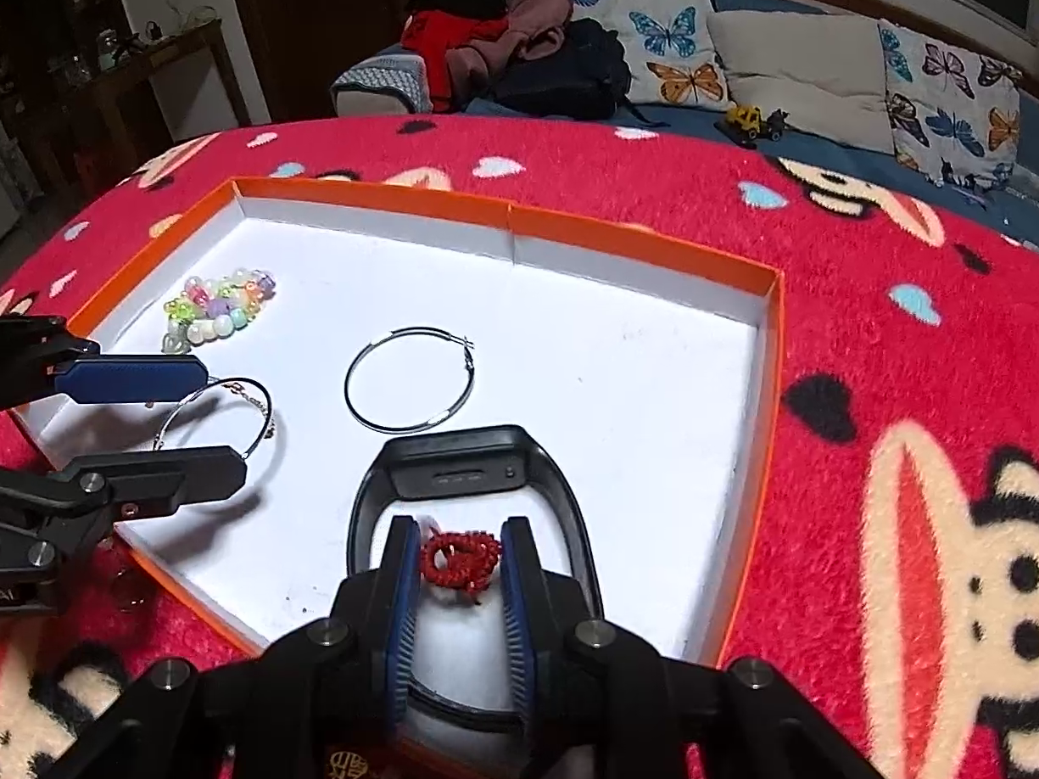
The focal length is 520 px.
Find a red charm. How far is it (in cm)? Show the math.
Location: (472, 554)
Edges: (450, 587), (467, 532)
Span in pixels = √((467 - 450)² + (587 - 532)²) = 58 px
True span ≈ 1.5 cm
Depth = focal length × true span / span in pixels = 520 × 1.5 / 58 = 13.4 cm
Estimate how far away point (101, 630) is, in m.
0.138
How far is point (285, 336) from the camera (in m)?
0.216
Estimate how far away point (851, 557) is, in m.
0.126
